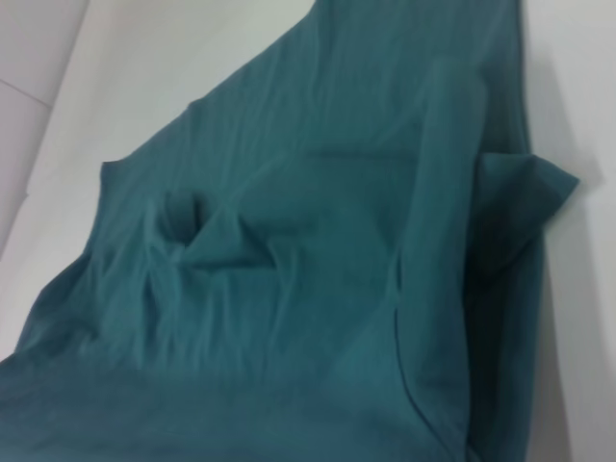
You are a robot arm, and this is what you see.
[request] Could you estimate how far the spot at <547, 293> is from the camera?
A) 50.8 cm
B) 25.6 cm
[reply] B) 25.6 cm
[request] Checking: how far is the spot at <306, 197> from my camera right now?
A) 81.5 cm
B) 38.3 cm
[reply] B) 38.3 cm
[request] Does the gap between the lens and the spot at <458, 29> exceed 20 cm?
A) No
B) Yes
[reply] B) Yes
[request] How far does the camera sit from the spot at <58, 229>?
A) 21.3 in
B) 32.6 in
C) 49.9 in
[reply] B) 32.6 in
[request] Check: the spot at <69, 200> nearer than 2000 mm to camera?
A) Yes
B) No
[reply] A) Yes
